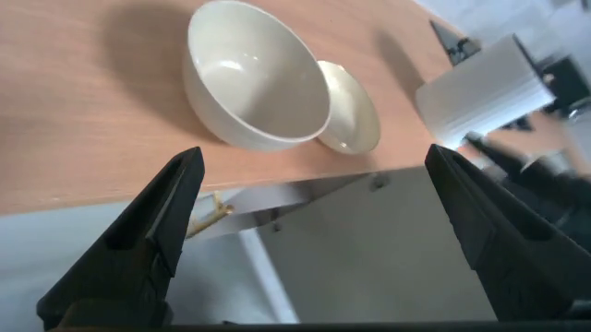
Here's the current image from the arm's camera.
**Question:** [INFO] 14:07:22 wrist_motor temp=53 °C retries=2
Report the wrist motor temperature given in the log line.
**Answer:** 53 °C

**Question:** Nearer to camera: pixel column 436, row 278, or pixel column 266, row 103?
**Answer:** Pixel column 266, row 103.

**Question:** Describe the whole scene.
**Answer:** Two pale bowls sit close together near the edge of a light wooden surface, with a white object and some dark parts blurred at the upper right. Black gripper fingers reach in from the left and right, and a grey area lies below the surface's edge.

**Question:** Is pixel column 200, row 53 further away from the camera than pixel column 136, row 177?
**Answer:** Yes.

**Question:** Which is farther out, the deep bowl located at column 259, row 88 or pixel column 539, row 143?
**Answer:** Pixel column 539, row 143.

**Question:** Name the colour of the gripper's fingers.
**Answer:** Black

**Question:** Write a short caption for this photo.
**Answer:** Pale bowls near a table edge

